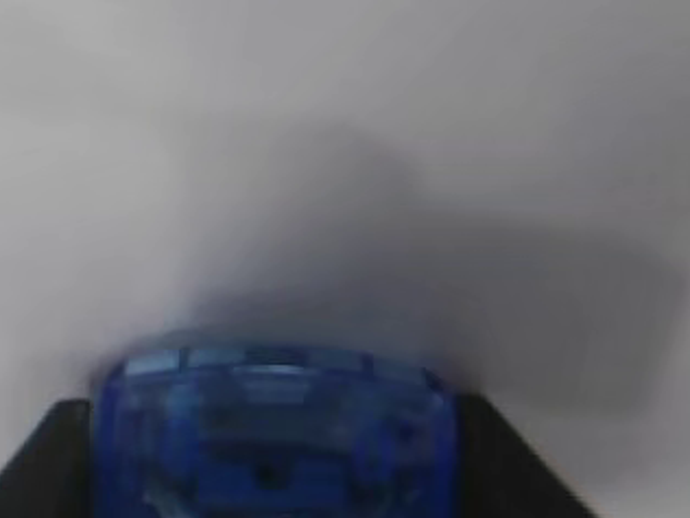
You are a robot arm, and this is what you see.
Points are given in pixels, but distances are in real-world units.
Prompt: Can you measure the spot at (335, 171) to the spot at (599, 12)? Round it.
Response: about 0.03 metres

Prompt: The spot at (459, 51) is how far from the spot at (474, 464)? Round it.
Response: about 0.04 metres

Prompt: If I'm looking through this camera, how far away is the spot at (374, 237)? Round it.
Response: about 0.11 metres

Prompt: the depth at the spot at (599, 12)? Round it.
Response: about 0.10 metres

Prompt: Using depth, how far is the spot at (132, 398) from the spot at (147, 103)? Round it.
Response: about 0.03 metres

Prompt: What's the camera depth reading for the spot at (474, 464)? Round it.
Response: about 0.10 metres

